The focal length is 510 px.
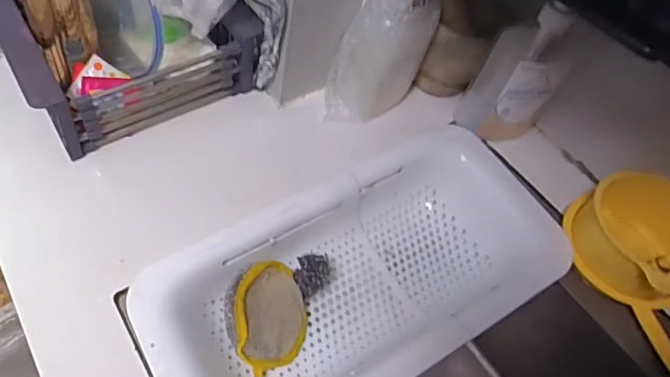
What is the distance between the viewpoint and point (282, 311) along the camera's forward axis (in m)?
0.507

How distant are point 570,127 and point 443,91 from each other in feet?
0.523

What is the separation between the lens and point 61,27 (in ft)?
1.578

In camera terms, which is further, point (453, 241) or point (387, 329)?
point (453, 241)

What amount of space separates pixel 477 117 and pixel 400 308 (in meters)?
0.237

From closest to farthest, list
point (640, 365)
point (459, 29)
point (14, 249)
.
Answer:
1. point (14, 249)
2. point (640, 365)
3. point (459, 29)

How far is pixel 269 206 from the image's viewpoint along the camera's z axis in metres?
0.541

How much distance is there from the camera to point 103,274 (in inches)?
18.15

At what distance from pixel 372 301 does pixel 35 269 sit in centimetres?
33.2

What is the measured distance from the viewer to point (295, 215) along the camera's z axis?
534 mm

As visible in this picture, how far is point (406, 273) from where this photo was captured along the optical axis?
1.901 feet

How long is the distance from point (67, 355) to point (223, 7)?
0.364 meters

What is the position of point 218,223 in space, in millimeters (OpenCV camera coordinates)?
(-121, 36, 520)

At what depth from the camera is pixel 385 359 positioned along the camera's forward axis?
0.470 metres

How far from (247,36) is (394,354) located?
351mm

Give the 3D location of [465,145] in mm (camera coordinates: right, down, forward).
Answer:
(144, -48, 593)

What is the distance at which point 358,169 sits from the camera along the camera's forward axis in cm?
57.0

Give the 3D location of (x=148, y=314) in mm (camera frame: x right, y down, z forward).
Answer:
(-164, 111, 442)

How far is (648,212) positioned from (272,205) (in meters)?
0.388

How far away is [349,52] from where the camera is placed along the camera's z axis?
21.74 inches

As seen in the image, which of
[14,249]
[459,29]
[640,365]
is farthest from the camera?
[459,29]

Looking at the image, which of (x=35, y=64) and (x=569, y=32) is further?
(x=569, y=32)

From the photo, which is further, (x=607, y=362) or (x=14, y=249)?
(x=607, y=362)
